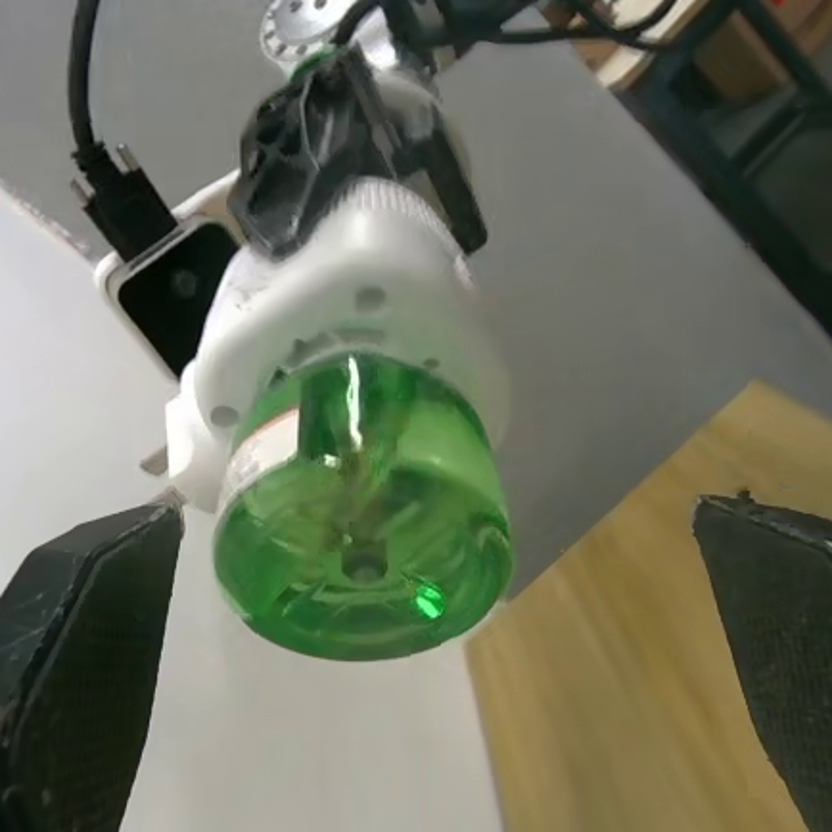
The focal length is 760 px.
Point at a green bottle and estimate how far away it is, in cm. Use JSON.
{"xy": [365, 535], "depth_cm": 11.2}
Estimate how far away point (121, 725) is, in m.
0.077
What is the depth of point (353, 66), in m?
0.184
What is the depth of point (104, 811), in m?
0.072
